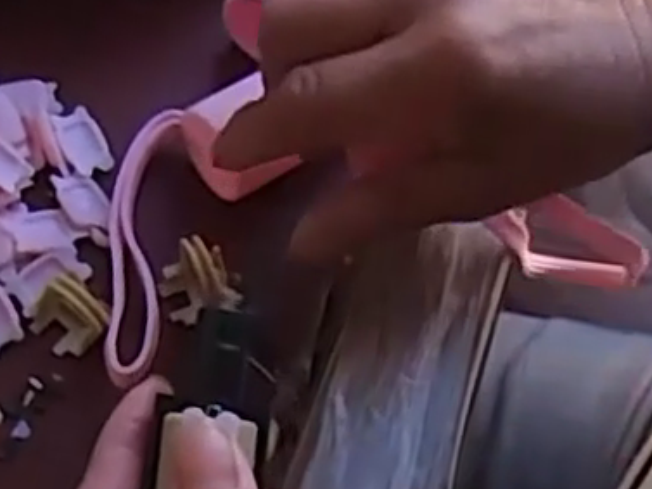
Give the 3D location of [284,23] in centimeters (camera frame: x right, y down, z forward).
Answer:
(-1.0, -5.4, 27.6)

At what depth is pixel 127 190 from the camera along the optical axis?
0.342 m

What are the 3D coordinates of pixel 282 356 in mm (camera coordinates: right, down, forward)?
(-13, 34, 330)

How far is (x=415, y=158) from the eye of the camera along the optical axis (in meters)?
0.284

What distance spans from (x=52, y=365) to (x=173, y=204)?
0.236 ft

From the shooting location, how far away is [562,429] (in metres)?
0.430

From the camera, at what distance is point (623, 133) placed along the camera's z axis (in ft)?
0.960

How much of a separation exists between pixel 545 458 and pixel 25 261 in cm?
21.3

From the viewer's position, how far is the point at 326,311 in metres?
0.336

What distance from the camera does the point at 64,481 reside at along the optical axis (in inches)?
12.02

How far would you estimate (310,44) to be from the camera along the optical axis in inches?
10.87

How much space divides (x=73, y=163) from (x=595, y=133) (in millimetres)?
159

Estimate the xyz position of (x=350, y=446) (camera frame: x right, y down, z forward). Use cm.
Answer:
(0.7, 5.6, 30.3)

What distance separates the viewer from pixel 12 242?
0.325m

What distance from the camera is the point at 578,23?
0.922ft
